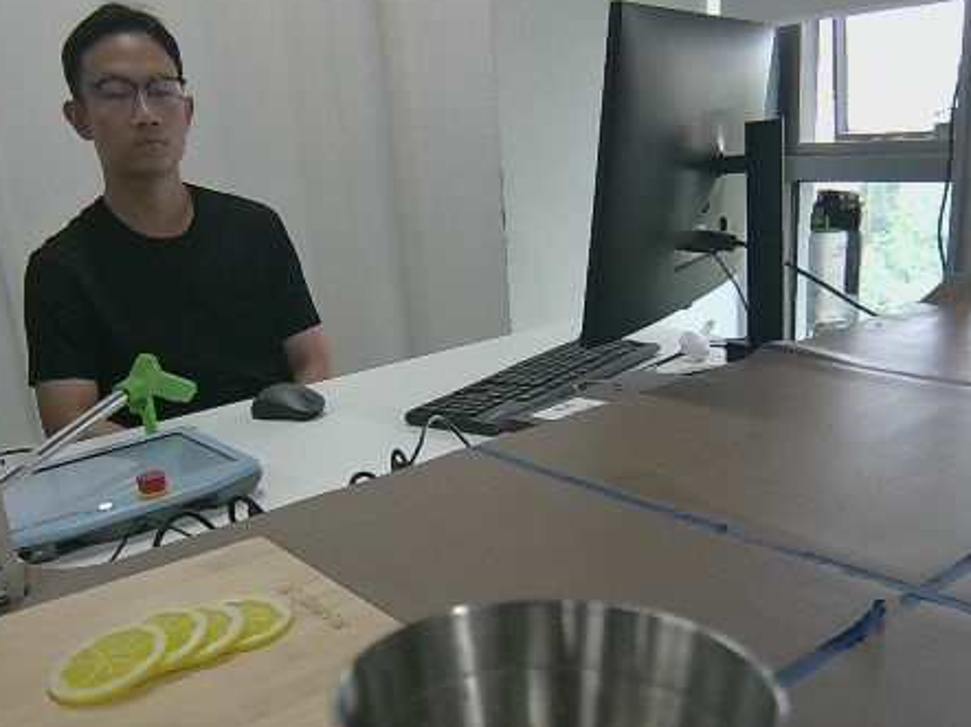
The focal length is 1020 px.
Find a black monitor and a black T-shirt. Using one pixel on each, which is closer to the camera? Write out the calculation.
Black monitor: at (690, 163), depth ≈ 110.8 cm
Black T-shirt: at (207, 299), depth ≈ 170.5 cm
Compare the depths: 110.8 < 170.5
Closer: black monitor
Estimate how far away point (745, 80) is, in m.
1.191
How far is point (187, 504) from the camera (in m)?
1.028
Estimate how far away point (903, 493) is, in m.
0.693
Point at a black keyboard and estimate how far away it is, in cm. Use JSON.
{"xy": [563, 365], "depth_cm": 145.1}
